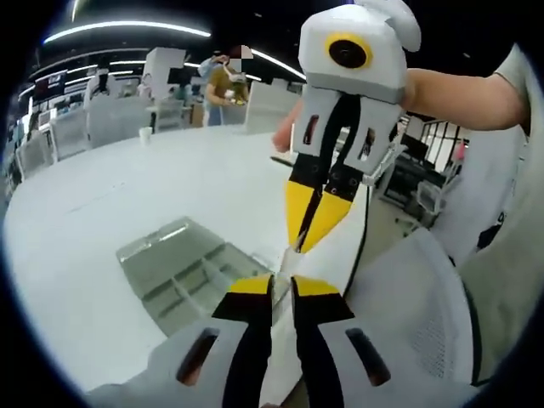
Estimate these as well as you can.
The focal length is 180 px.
Input: Is it the case that the spot at (x=178, y=100) is closer to the camera than the spot at (x=152, y=218)?
A) Yes
B) No
Output: B
Input: Depth reading at the spot at (x=429, y=217)?
A) 1.061 meters
B) 2.184 meters
Output: B
Input: So how far away from us is the spot at (x=165, y=152) in this picture?
A) 0.320 meters
B) 0.632 meters
C) 2.459 meters
D) 1.247 meters
Output: B
